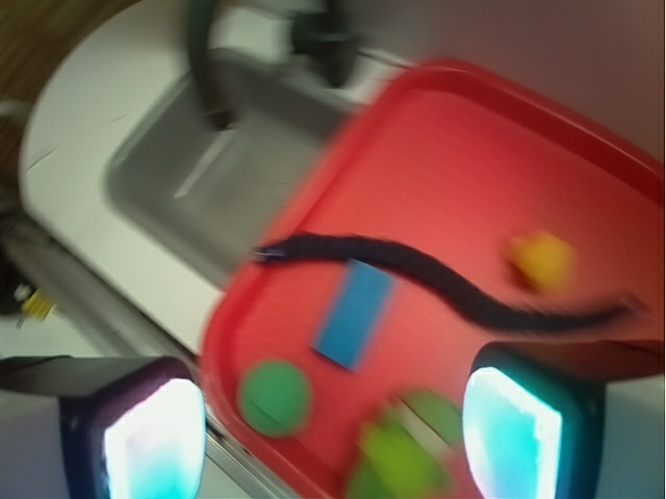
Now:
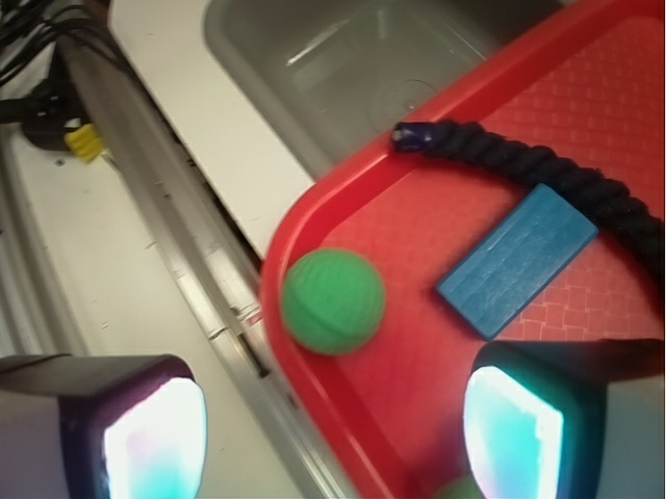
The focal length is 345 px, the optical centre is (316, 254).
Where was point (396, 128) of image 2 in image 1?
[263, 251]
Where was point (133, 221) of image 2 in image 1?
[92, 356]
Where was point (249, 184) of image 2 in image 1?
[173, 306]
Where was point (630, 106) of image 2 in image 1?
[413, 182]
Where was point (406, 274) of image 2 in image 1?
[295, 342]
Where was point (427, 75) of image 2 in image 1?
[278, 193]
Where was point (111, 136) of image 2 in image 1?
[55, 292]
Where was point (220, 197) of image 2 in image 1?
[154, 321]
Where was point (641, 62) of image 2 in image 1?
[418, 145]
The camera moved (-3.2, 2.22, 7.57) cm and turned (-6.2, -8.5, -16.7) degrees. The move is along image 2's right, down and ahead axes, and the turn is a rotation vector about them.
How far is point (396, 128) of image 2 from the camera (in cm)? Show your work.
Same point in image 1: (263, 251)
Lens distortion: small
With the camera's turn undone = (263, 251) rotated by (6.2, 8.5, 16.7) degrees = (322, 206)
Shift in y = 206 − 128 = 78 px
Pixels from centre = 206 − 254 = -48 px
Depth = (focal length × move down − pixels from centre × move ahead) / shift = (345 × 2.22 − (-48) × 7.57) / 78 = (765.9 − (-363.36)) / 78 = 1129.26 / 78 = 14.5 cm
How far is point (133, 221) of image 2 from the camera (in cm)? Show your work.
Same point in image 1: (92, 356)
Lens distortion: too large to triangulate
Depth by eye ≈ 20.2 cm
